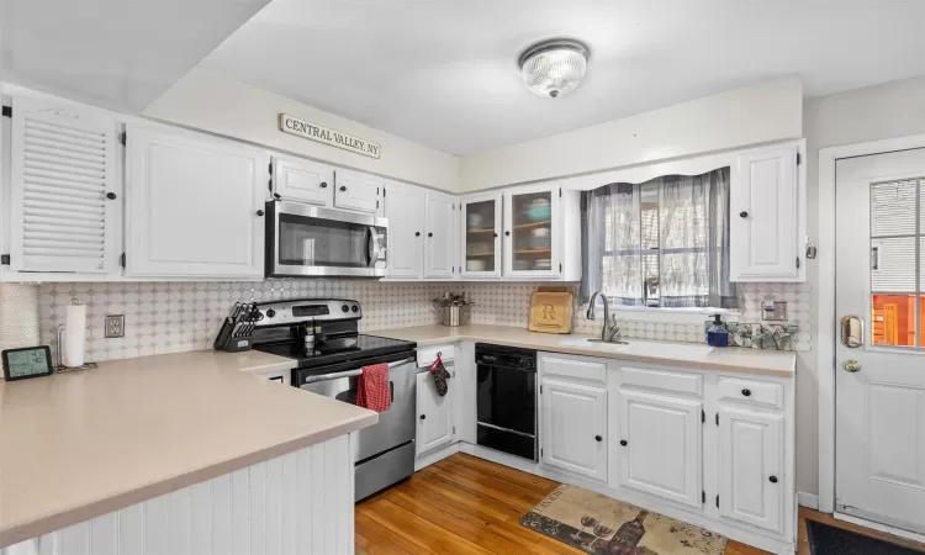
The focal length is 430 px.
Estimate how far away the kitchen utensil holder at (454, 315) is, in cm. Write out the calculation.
Edges: (438, 314), (470, 314)
True size ≈ 29.6 cm
Size in pixels = 470 - 438 = 32 px
Distance = focal length · true size / size in pixels = 430 · 29.6 / 32 = 397.8 cm
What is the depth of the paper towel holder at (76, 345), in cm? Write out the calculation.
Edges: (75, 314), (75, 369)
True size ≈ 25.1 cm
Size in pixels = 369 - 314 = 55 px
Distance = focal length · true size / size in pixels = 430 · 25.1 / 55 = 196.2 cm
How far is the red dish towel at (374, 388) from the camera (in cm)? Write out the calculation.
Edges: (377, 363), (377, 413)
True size ≈ 28.6 cm
Size in pixels = 413 - 363 = 50 px
Distance = focal length · true size / size in pixels = 430 · 28.6 / 50 = 246.0 cm
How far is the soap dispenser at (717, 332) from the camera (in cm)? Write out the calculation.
Edges: (717, 313), (717, 347)
True size ≈ 21.0 cm
Size in pixels = 347 - 313 = 34 px
Distance = focal length · true size / size in pixels = 430 · 21.0 / 34 = 265.6 cm
